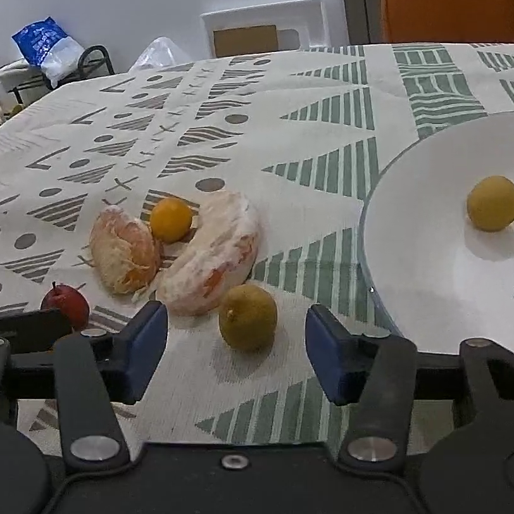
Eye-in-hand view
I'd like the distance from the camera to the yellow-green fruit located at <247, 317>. 188 millimetres
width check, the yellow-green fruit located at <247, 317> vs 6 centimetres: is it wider no
